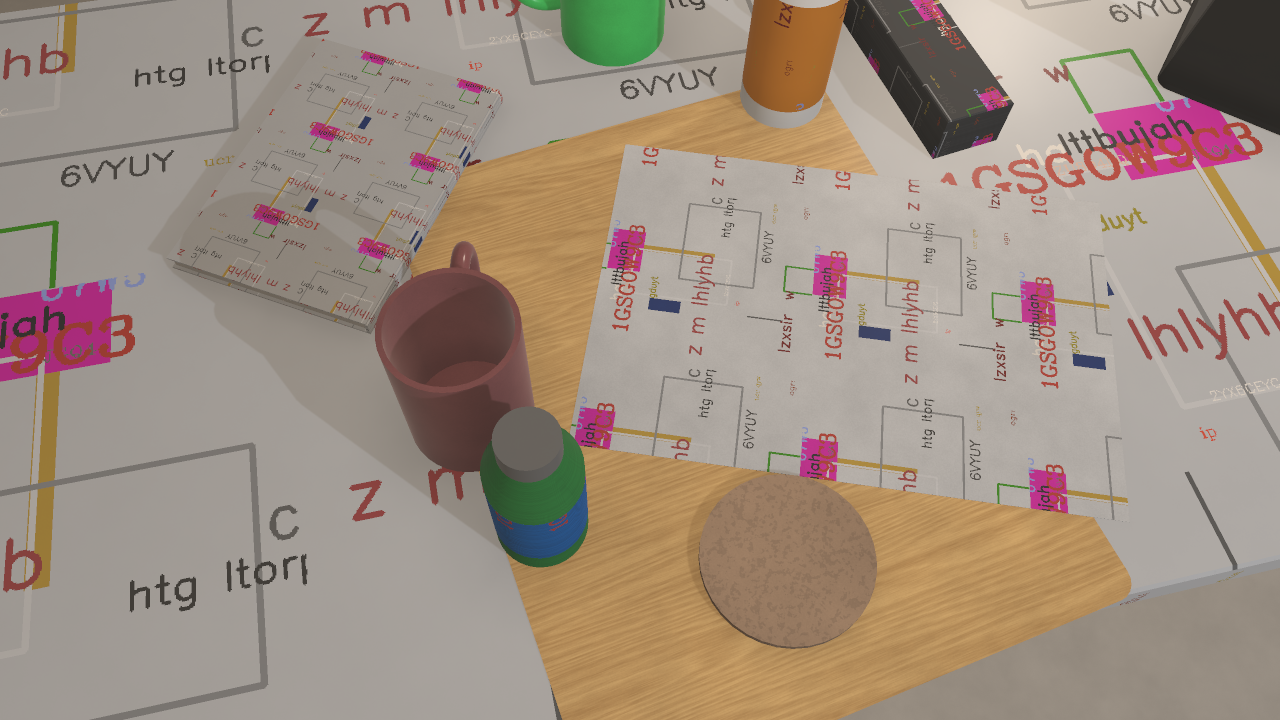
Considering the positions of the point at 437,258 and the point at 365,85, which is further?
the point at 365,85

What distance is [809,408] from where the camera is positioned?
22.09 inches

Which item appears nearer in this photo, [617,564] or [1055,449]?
[617,564]

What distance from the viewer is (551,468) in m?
0.44

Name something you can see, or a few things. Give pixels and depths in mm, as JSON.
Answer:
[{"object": "coaster", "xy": [787, 561], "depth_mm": 515}, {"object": "book", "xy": [339, 185], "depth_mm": 616}]

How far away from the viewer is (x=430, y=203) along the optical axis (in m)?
0.61

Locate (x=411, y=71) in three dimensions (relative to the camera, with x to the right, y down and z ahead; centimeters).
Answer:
(-14.8, -18.7, 66.2)

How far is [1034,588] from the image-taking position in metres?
0.52

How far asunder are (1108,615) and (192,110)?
1048mm

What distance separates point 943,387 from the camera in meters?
0.57

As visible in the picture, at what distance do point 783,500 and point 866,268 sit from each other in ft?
0.52

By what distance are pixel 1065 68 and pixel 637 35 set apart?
29.0 centimetres

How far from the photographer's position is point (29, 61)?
0.67 m

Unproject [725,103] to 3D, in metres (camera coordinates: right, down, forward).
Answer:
(0.056, -0.167, 0.667)

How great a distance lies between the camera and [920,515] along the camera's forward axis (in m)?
0.53

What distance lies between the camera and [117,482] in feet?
1.75

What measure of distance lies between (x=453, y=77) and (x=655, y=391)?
0.841 ft

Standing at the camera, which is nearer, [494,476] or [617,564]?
[494,476]
